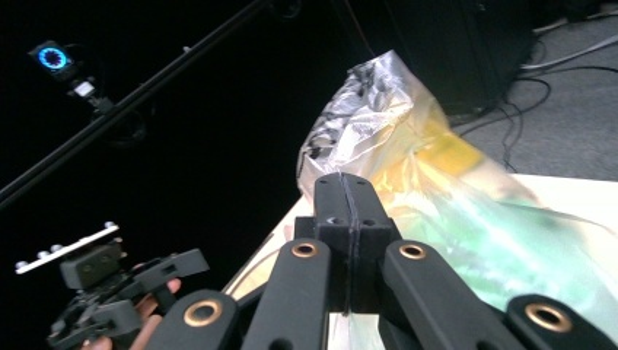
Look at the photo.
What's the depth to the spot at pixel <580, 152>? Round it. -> 1.06 m.
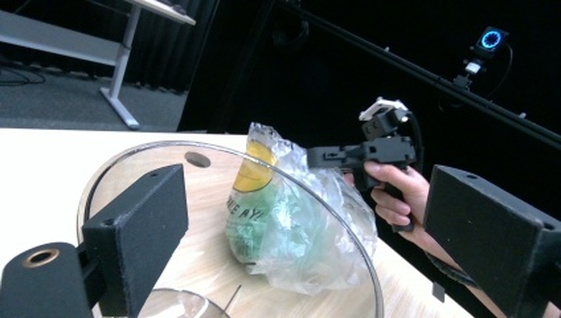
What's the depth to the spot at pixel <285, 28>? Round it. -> 1.59 m.
